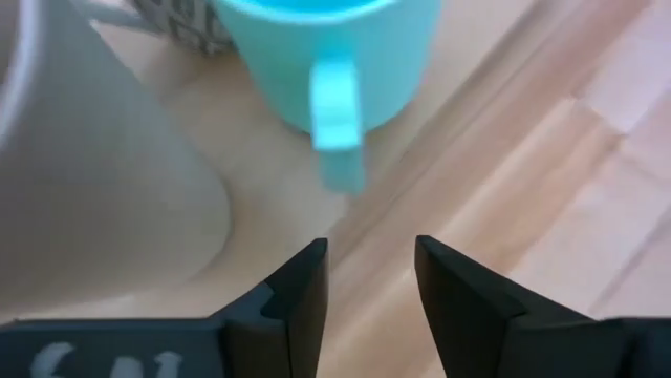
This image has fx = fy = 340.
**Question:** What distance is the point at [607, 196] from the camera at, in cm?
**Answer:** 20.3 cm.

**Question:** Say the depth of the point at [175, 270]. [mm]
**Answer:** 125 mm.

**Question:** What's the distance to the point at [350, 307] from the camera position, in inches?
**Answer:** 7.7 in.

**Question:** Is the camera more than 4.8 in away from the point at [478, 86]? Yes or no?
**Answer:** Yes.

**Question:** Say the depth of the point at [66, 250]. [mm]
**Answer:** 68 mm.

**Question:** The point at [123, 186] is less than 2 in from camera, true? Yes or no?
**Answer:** No.

